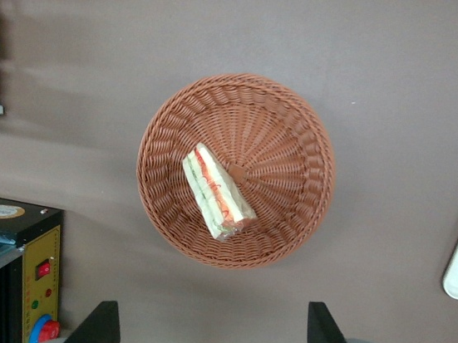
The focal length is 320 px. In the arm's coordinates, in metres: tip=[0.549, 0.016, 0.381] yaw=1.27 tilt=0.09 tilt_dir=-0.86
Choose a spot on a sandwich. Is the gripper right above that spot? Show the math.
Sandwich: at (219, 191)
Where the gripper would land: (241, 182)
Offset right in the picture ≈ -0.027 m
Offset up in the picture ≈ 0.001 m
Picture right, in the arm's axes = (cos(yaw), sin(yaw)) = (cos(1.27), sin(1.27)) = (0.296, 0.955)
Picture up, in the arm's axes = (-sin(yaw), cos(yaw)) = (-0.955, 0.296)
Move = offset right × picture right + offset up × picture up = -0.027 × (0.296, 0.955) + 0.001 × (-0.955, 0.296) = (-0.009, -0.025) m
New position = tip + move = (0.549, 0.016) + (-0.009, -0.025) = (0.540, -0.009) m
Length of the move = √((-0.009)² + (-0.025)²) = 0.027 m
Lined up (within 0.02 m)? 0.027 ≥ 0.02, so no
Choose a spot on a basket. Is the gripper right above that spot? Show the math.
Basket: at (283, 134)
Where the gripper would land: (241, 182)
Offset right in the picture ≈ 0.066 m
Offset up in the picture ≈ 0.075 m
Picture right, in the arm's axes = (cos(yaw), sin(yaw)) = (cos(1.27), sin(1.27)) = (0.296, 0.955)
Picture up, in the arm's axes = (-sin(yaw), cos(yaw)) = (-0.955, 0.296)
Move = offset right × picture right + offset up × picture up = 0.066 × (0.296, 0.955) + 0.075 × (-0.955, 0.296) = (-0.052, 0.085) m
New position = tip + move = (0.549, 0.016) + (-0.052, 0.085) = (0.497, 0.101) m
Length of the move = √((-0.052)² + 0.085²) = 0.100 m
Lined up (within 0.02 m)? 0.100 ≥ 0.02, so no
